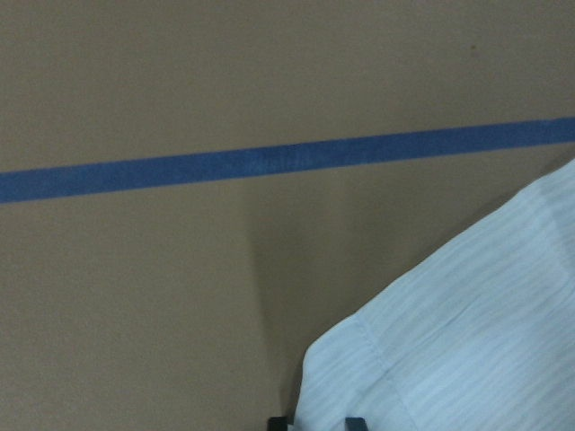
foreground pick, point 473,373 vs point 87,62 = point 87,62
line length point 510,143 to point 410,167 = 4.2 cm
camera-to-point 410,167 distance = 15.8 cm
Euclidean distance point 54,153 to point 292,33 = 9.0 cm
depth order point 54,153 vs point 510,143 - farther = point 510,143
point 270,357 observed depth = 15.7 cm
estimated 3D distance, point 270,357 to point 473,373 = 8.2 cm
